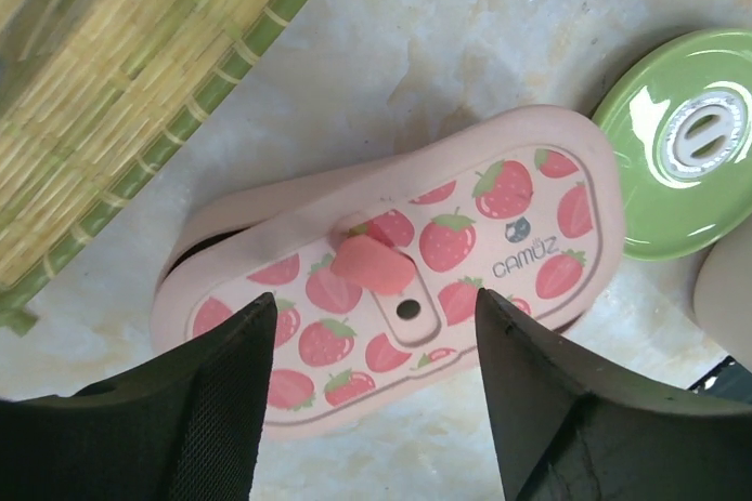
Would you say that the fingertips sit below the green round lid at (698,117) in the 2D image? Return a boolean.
true
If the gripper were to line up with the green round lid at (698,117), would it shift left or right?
right
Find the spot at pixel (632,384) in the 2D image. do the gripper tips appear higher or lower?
higher
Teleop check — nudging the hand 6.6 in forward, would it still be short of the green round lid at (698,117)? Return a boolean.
false
